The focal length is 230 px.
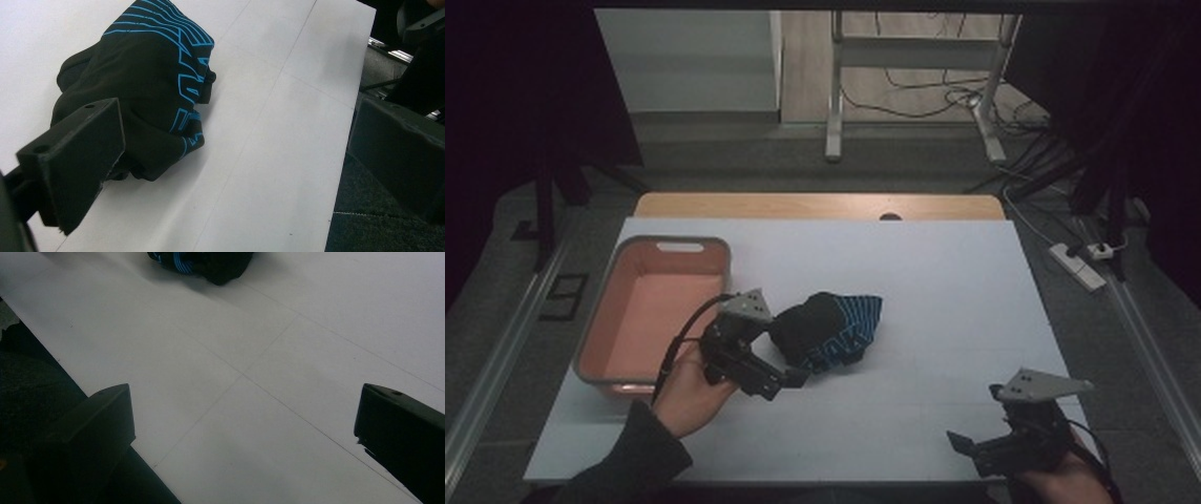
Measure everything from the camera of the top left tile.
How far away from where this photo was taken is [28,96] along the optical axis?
0.730 ft

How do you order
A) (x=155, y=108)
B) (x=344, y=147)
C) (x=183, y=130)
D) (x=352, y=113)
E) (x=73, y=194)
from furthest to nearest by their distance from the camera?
(x=352, y=113)
(x=344, y=147)
(x=183, y=130)
(x=155, y=108)
(x=73, y=194)

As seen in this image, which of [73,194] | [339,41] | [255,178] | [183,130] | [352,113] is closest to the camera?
[73,194]

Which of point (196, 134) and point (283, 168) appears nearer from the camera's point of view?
point (196, 134)

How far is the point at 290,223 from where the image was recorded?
216 millimetres

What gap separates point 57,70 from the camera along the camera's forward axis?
0.793 ft

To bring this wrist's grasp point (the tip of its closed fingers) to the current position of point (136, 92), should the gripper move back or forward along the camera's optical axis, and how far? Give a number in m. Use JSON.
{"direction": "forward", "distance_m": 0.046}

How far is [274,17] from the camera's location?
1.159ft

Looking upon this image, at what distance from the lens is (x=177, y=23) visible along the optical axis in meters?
0.20

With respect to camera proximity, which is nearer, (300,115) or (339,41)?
(300,115)

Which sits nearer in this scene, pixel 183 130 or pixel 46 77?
pixel 183 130

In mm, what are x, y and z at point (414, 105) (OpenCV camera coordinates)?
(320, -34, 376)

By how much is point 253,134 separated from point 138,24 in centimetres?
15.3

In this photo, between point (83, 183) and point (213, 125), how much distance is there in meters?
0.18

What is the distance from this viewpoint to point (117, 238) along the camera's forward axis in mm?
183

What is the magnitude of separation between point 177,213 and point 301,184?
12.8 centimetres

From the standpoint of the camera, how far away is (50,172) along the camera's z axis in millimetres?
55

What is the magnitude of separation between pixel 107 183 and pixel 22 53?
0.584 feet

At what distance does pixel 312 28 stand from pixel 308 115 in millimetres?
164

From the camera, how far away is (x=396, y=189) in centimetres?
7.2

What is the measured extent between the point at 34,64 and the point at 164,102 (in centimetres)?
18.2

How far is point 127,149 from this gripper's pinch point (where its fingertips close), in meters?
0.07

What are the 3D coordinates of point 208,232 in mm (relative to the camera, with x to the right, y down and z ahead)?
(-12, 93, 198)

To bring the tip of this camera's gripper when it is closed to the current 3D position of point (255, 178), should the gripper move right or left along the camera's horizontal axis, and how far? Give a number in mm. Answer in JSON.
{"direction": "right", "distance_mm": 28}

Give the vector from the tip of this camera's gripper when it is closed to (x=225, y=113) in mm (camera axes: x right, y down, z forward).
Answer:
(-2, -9, 149)

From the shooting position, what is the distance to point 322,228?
0.22 m

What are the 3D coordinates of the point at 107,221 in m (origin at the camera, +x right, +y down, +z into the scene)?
(-0.095, 0.078, 0.187)
